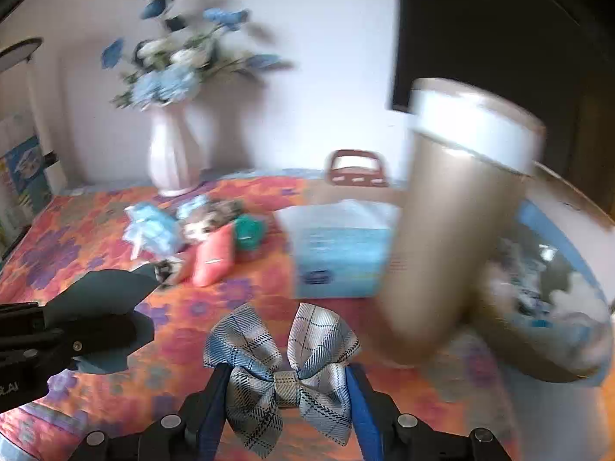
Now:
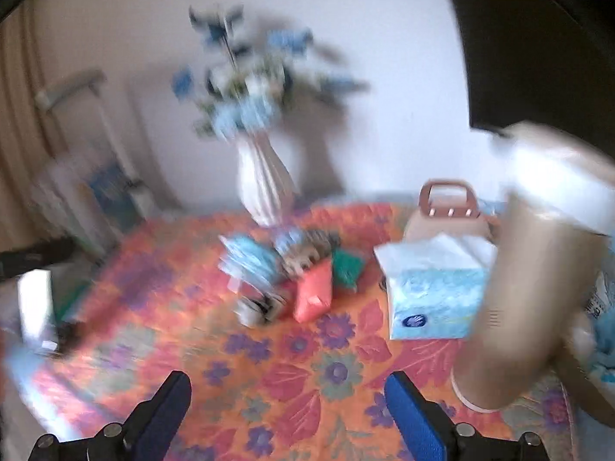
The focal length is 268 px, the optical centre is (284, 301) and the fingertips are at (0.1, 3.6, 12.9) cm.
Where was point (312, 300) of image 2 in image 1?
[212, 263]
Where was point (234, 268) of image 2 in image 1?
[136, 236]
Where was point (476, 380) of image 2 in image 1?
[386, 334]
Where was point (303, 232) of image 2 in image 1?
[207, 200]
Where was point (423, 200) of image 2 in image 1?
[330, 167]
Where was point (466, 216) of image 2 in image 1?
[374, 184]
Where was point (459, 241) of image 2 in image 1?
[366, 205]
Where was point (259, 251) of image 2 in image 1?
[161, 218]
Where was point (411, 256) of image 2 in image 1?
[315, 216]
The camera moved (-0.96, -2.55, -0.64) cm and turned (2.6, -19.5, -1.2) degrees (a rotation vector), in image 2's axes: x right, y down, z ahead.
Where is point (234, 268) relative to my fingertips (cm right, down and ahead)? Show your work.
In image 1: (136, 236)
Lens distortion: too large to triangulate
Depth ≈ 33.3 cm
Right of the camera ≈ -6.4 cm
Down from the camera ≈ -4.2 cm
Offset = (right, down, depth) - fingertips = (-6.4, -4.2, 33.3) - (0.1, 3.6, 12.9) = (-6.5, -7.8, 20.4) cm
Between the fingers? no
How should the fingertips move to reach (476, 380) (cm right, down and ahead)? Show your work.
In image 1: (386, 334)
Lens distortion: too large to triangulate
Depth ≈ 15.8 cm
Right of the camera ≈ 14.5 cm
Down from the camera ≈ 6.0 cm
Offset = (right, down, depth) - fingertips = (14.5, 6.0, 15.8) - (0.1, 3.6, 12.9) = (14.4, 2.4, 2.9) cm
Between the fingers? no
